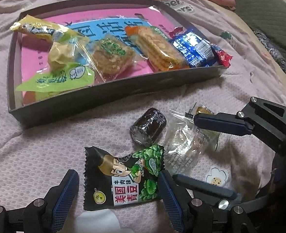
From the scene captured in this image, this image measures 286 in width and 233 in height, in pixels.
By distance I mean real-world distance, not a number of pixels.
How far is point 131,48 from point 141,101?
6.3cm

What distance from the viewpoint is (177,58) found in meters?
0.17

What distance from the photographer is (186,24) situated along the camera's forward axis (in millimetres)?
264

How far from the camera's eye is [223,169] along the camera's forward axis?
0.15 m

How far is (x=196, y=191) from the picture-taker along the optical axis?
3.91 inches

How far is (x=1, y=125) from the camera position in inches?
3.79

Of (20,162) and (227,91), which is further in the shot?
(227,91)

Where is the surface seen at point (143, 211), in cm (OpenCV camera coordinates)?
(0.3, 7.9, 11.0)

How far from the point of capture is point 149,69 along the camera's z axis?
0.612 ft

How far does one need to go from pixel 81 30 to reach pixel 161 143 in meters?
0.20

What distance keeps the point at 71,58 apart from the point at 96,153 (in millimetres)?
97

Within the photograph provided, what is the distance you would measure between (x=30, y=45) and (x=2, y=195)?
19.3 cm

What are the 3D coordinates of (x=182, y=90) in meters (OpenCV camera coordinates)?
(0.053, -0.034, 0.193)

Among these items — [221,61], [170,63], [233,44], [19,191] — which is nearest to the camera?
[19,191]

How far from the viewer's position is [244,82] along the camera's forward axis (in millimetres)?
238

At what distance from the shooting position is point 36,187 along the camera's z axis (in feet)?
0.29

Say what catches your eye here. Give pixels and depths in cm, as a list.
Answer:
- black-and-green pea packet (123,177): 10.5 cm
- tray (117,89): 13.5 cm

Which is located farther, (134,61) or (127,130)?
(134,61)
